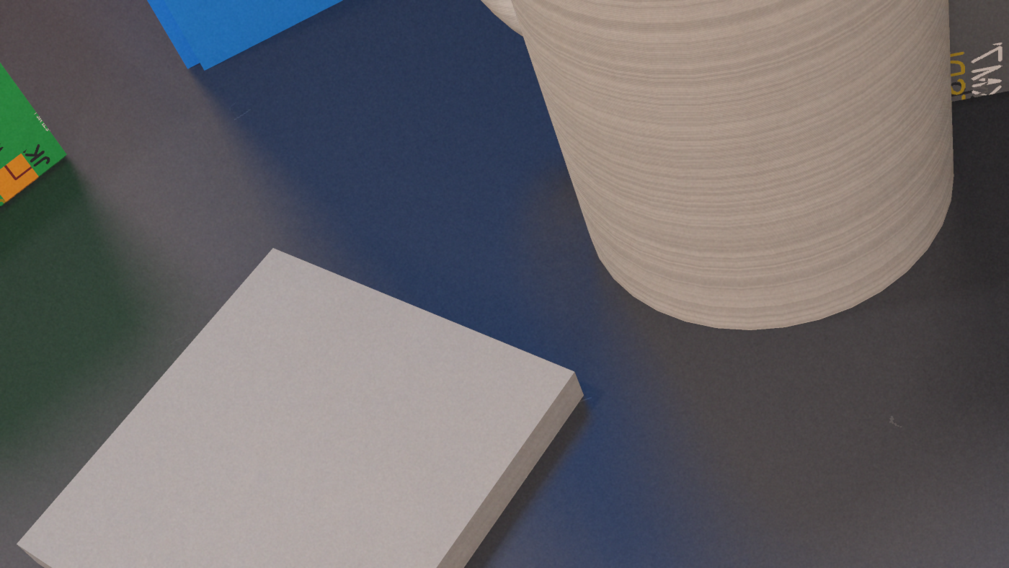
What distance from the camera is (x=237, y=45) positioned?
0.331m

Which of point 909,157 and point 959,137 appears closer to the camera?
point 909,157

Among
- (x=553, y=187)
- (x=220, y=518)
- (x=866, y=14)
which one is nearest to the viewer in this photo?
(x=866, y=14)

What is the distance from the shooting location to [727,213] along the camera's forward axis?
219mm

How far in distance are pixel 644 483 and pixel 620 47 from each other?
0.074 metres

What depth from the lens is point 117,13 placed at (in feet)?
1.174

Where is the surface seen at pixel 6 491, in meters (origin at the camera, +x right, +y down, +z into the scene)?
(-0.096, 0.040, 0.265)

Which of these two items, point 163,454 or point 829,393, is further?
point 163,454

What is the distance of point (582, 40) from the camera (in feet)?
0.658

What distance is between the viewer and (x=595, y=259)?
26.2 cm

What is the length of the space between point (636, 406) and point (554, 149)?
6.7 centimetres

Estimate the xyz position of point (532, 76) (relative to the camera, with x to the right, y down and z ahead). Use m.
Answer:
(0.006, -0.045, 0.299)

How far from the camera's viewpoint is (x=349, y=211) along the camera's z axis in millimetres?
288

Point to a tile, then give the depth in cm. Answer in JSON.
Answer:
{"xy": [313, 439], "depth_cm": 24.3}

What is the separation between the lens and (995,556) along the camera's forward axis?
8.06 inches

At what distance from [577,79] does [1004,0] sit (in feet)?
0.282

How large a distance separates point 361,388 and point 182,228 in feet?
0.242

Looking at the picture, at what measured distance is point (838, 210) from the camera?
220 mm
